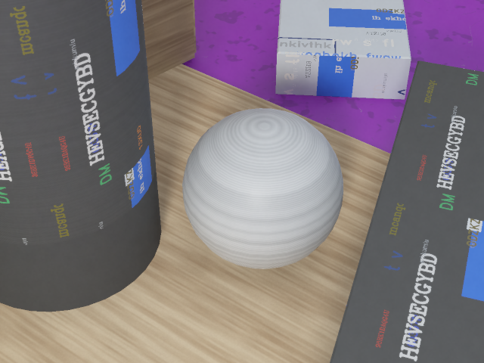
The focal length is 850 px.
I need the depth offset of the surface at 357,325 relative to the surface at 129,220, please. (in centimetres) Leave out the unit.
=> -6.2
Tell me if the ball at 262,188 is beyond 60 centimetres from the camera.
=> No
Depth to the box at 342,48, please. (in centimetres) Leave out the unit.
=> 44.5
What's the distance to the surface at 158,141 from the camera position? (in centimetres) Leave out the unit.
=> 42.9
